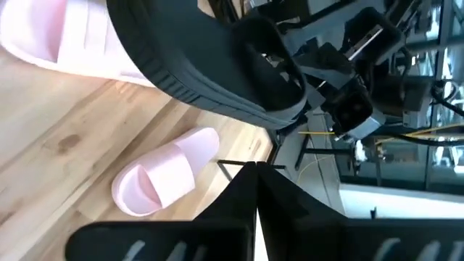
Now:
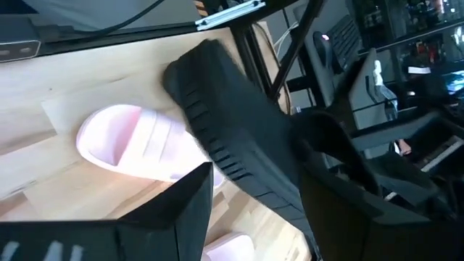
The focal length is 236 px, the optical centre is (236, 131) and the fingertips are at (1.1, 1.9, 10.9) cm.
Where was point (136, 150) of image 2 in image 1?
[74, 44]
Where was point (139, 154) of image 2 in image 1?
[79, 49]
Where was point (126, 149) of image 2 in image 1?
[61, 44]
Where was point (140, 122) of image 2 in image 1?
[69, 12]
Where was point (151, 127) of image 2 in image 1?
[86, 18]
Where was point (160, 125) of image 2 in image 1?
[95, 15]
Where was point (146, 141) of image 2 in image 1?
[83, 33]
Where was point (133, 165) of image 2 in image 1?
[76, 62]
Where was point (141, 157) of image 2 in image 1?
[81, 52]
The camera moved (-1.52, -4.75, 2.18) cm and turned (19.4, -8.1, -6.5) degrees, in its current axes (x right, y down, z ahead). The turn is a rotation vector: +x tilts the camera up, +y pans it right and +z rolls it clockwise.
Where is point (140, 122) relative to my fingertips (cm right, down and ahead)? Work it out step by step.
Match in image 1: (69, 12)
Lens distortion: small, but the shift is too small to rely on once the turn is undone
Depth by eye ≈ 32.8 cm
Right of the camera ≈ -13.5 cm
Down from the camera ≈ -1.2 cm
From the fingertips = (right, down, depth) − fingertips = (-13.5, -1.2, 32.8) − (1.1, 1.9, 10.9) = (-14.6, -3.1, 21.9) cm
Between the fingers? no
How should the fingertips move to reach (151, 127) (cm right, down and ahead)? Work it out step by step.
Match in image 1: (86, 18)
Lens distortion: small, but the shift is too small to rely on once the turn is undone
Depth by eye ≈ 33.4 cm
Right of the camera = (x − centre x) × depth ÷ focal length = (151 − 236) × 33.4 ÷ 236 = -12.0 cm
Down from the camera = (y − centre y) × depth ÷ focal length = (127 − 131) × 33.4 ÷ 236 = -0.6 cm
From the fingertips = (right, down, depth) − fingertips = (-12.0, -0.6, 33.4) − (1.1, 1.9, 10.9) = (-13.1, -2.5, 22.5) cm
Between the fingers? no
